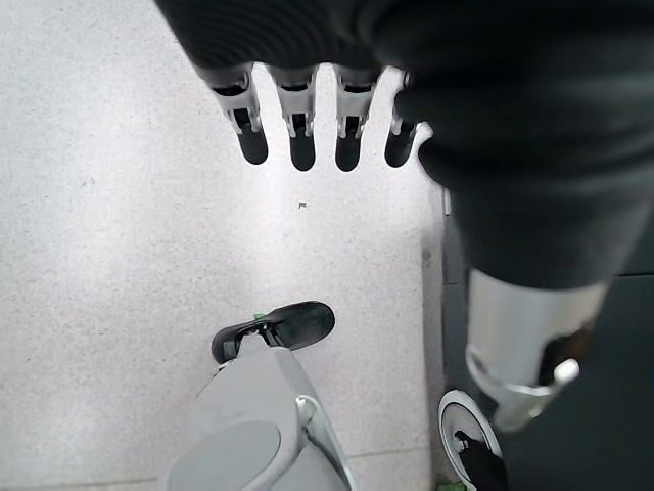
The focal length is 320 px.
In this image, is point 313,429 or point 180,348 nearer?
point 313,429

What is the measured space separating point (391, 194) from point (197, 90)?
0.382 meters

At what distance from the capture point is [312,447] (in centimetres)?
17.4

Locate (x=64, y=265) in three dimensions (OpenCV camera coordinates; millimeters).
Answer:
(-388, 3, 462)

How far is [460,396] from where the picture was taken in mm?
467

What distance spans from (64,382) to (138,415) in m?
0.108

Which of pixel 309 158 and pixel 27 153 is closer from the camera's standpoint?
pixel 309 158

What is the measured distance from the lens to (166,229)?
49.9 centimetres

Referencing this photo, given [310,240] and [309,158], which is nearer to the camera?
[309,158]

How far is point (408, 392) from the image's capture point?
533mm

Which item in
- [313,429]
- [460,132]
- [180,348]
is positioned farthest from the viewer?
[180,348]

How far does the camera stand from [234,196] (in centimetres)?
53.1

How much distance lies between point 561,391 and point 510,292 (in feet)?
1.113

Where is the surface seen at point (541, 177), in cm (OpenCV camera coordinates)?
(3.6, -1.5, 5.6)

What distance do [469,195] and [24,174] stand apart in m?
0.646

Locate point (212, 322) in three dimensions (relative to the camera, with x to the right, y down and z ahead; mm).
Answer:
(-186, 91, 487)

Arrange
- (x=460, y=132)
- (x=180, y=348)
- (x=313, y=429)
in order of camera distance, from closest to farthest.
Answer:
(x=460, y=132) → (x=313, y=429) → (x=180, y=348)

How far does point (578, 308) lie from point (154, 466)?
0.542m

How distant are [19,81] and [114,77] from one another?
0.451 feet

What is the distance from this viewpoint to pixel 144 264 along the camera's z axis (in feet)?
1.587

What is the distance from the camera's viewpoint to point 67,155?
1.603 ft

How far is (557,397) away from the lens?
33.0 cm

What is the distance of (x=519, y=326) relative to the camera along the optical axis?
0.262 ft
